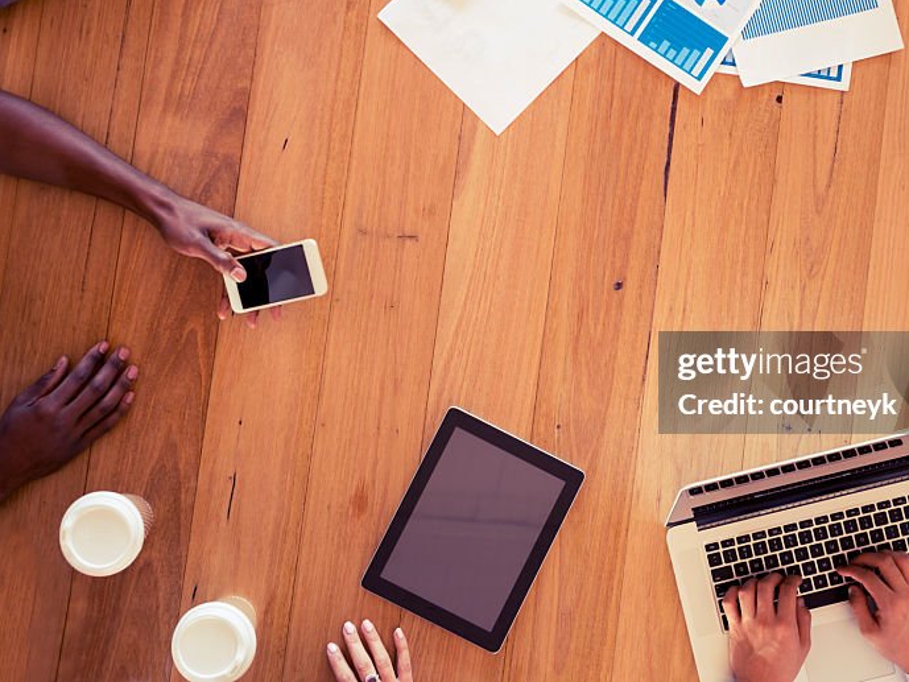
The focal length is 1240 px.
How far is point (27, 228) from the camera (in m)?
1.46
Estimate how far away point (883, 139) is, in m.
1.50
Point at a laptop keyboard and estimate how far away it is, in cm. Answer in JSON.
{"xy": [823, 549], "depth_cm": 145.8}
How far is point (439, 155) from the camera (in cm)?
147.8
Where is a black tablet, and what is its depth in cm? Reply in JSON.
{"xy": [472, 529], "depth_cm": 143.9}
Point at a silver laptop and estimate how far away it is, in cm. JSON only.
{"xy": [826, 537], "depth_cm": 145.5}
